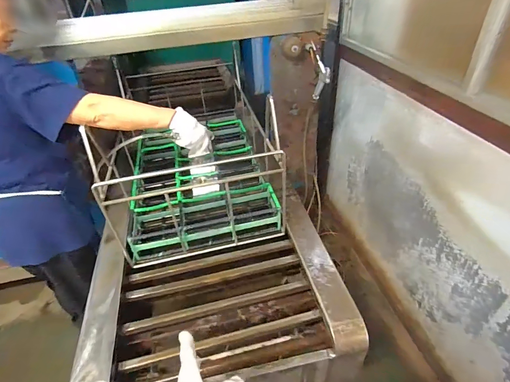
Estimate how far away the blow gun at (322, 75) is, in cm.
123.6
